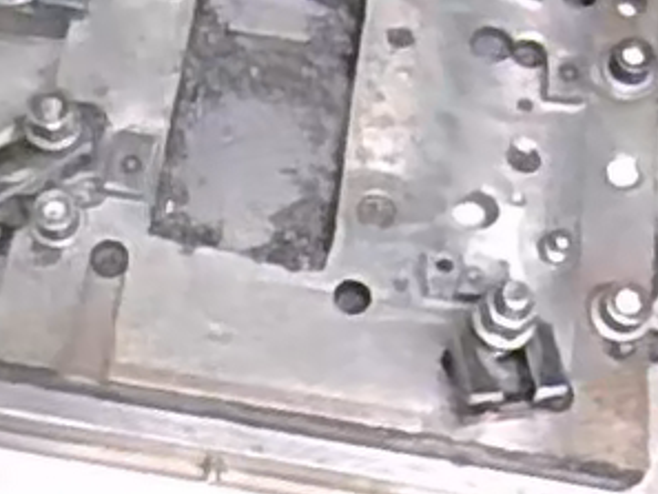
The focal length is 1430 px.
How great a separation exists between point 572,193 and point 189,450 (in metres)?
0.252

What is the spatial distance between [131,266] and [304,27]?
7.59 inches

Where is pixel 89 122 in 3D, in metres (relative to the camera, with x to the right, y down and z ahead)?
(-0.128, -0.066, 0.753)

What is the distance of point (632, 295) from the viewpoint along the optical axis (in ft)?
2.448

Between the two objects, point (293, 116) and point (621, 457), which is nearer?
point (621, 457)

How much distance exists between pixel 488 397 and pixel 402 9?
0.249 meters

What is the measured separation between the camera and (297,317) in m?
0.750

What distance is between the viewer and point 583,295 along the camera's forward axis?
2.516 ft

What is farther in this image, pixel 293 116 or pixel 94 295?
pixel 293 116

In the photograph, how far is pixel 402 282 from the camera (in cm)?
76.0

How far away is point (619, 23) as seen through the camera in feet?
2.785

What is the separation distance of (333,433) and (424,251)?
0.357ft

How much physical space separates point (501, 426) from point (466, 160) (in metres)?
0.152

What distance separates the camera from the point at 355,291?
763 millimetres

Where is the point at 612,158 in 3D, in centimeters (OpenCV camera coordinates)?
(15.6, -4.9, 80.5)

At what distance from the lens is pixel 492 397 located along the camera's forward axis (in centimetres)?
70.6

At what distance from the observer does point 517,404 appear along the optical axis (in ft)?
2.363

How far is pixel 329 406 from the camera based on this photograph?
732 millimetres

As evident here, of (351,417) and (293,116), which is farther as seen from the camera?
(293,116)

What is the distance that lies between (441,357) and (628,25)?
0.798 feet

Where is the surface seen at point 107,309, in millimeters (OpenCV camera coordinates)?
(-117, 33, 750)
